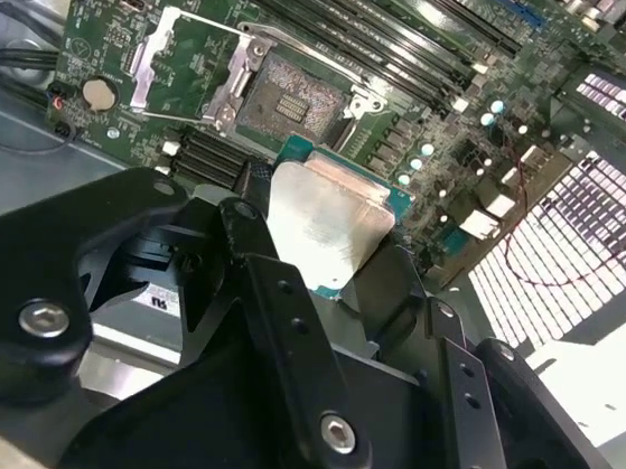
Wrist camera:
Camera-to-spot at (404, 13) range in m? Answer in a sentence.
The camera is separated from the spot at (404, 13) by 0.258 m.
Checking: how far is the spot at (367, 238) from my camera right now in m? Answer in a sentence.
The camera sees the spot at (367, 238) at a depth of 0.147 m.
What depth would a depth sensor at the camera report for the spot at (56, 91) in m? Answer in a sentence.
The camera is separated from the spot at (56, 91) by 0.266 m.
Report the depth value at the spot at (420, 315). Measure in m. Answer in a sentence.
Seen from the camera, the spot at (420, 315) lies at a depth of 0.117 m.
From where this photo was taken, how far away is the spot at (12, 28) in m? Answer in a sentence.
The depth of the spot at (12, 28) is 0.275 m.
